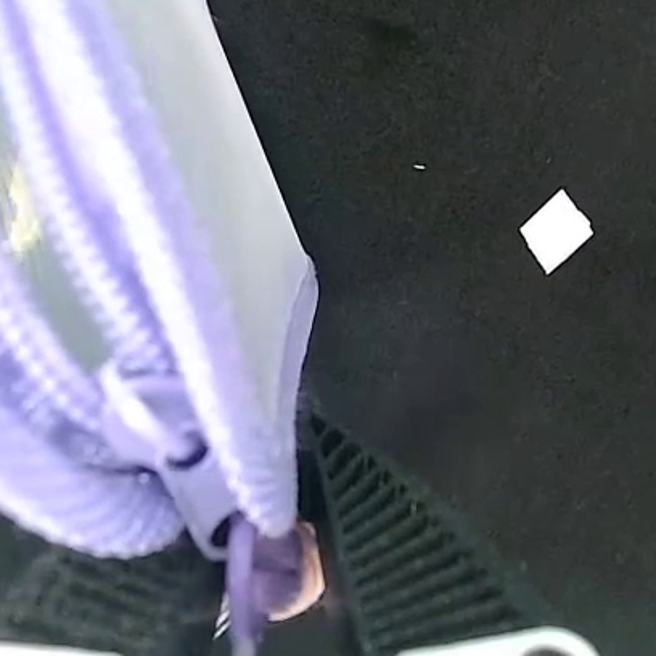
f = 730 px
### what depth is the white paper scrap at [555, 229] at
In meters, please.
About 0.278 m.

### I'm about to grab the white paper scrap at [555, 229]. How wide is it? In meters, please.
About 0.025 m.

